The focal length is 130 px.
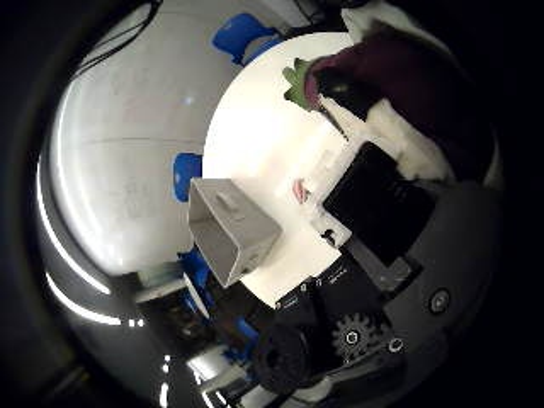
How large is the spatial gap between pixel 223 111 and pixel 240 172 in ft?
1.112

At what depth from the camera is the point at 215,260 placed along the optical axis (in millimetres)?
424

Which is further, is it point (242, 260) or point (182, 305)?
point (182, 305)

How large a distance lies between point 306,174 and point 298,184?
0.035 meters

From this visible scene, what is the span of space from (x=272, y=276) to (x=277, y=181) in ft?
1.112

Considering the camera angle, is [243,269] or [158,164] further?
[158,164]

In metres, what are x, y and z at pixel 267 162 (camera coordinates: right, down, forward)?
(-0.007, -0.119, 0.383)

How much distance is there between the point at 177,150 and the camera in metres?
1.459

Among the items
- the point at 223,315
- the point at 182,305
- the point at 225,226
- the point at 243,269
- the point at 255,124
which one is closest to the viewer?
the point at 225,226

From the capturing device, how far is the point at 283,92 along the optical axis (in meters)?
0.311

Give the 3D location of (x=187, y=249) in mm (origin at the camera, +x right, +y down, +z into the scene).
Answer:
(-2538, 1474, 3397)

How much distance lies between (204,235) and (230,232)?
29.1cm

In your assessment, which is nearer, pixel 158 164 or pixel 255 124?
pixel 255 124

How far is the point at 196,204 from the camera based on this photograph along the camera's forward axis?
0.484 meters

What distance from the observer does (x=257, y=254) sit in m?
0.342

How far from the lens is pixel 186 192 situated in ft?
3.278

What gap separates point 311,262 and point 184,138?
194.6 centimetres

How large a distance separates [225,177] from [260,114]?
0.298 m

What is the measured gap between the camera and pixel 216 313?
3.380 meters

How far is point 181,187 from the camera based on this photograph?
977 mm

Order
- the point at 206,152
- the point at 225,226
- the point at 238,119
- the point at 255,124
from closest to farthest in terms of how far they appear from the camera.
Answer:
the point at 225,226 < the point at 255,124 < the point at 238,119 < the point at 206,152

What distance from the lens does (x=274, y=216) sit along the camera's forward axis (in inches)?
15.41

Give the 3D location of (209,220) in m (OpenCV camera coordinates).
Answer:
(-0.289, 0.090, 0.578)
